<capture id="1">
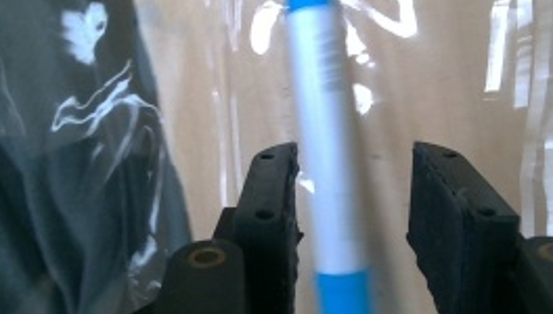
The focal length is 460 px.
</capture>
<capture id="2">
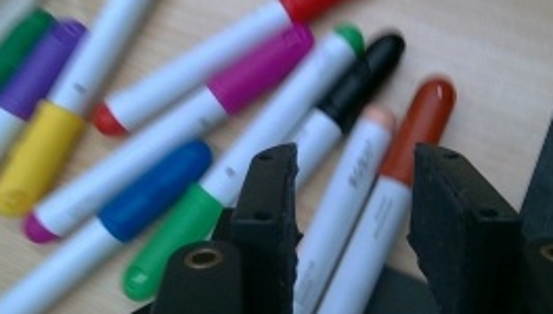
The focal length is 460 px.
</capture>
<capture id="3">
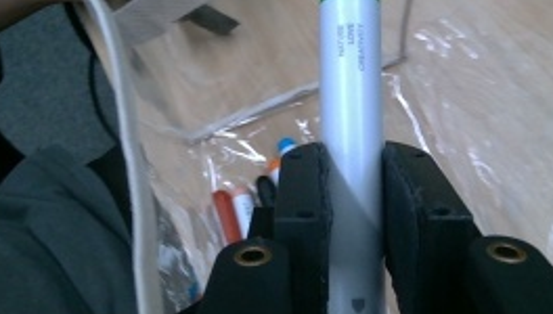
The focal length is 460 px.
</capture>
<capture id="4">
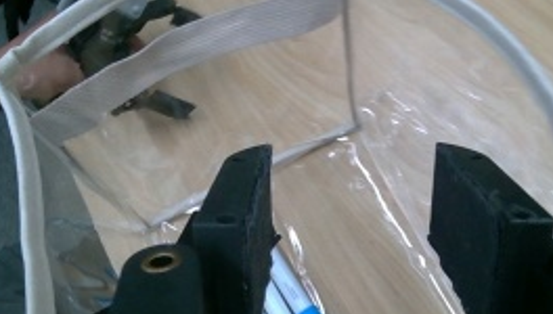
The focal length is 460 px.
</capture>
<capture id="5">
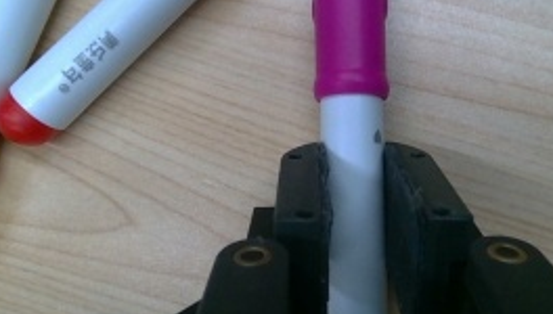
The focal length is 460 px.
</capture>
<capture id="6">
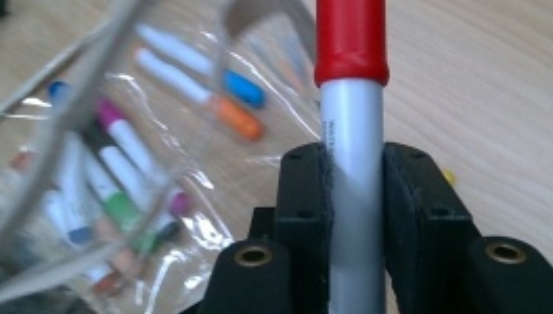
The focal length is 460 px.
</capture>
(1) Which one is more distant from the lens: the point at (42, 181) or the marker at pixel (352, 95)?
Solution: The point at (42, 181).
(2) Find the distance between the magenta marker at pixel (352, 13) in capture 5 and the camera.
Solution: Roughly 8.4 cm.
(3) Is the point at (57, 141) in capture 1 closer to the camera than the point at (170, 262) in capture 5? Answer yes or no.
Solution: No.
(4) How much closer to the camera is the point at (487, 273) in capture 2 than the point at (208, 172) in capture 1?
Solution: 10.5 cm.
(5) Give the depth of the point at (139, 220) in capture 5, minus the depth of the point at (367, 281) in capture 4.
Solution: -21.7 cm.
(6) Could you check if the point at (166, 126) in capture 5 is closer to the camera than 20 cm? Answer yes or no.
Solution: Yes.
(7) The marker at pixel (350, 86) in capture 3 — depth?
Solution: Roughly 11.4 cm.
